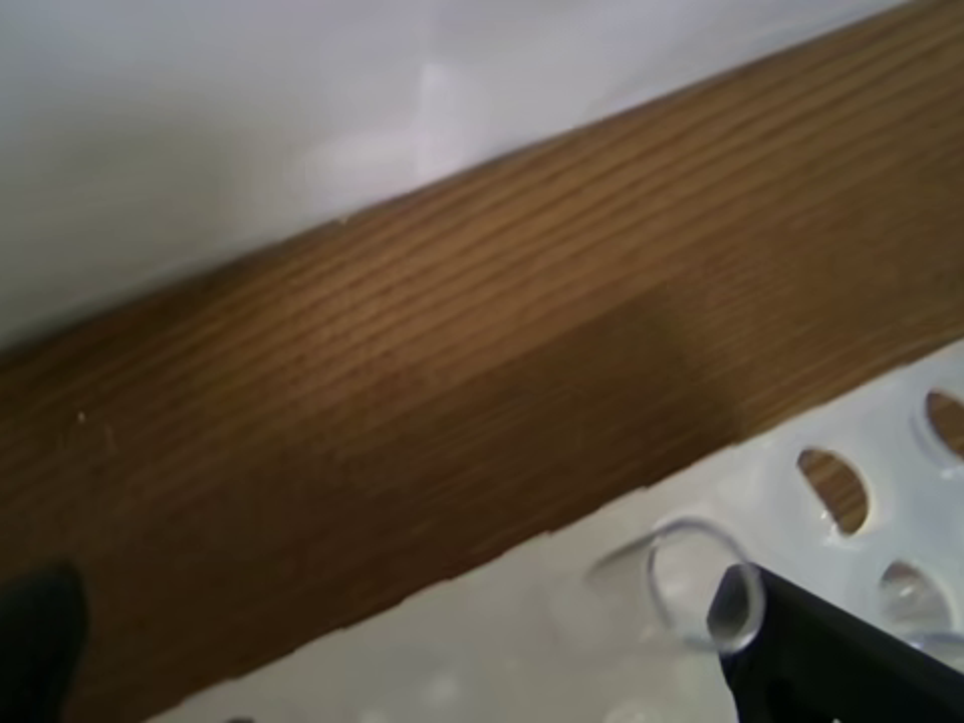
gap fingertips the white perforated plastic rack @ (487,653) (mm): 30
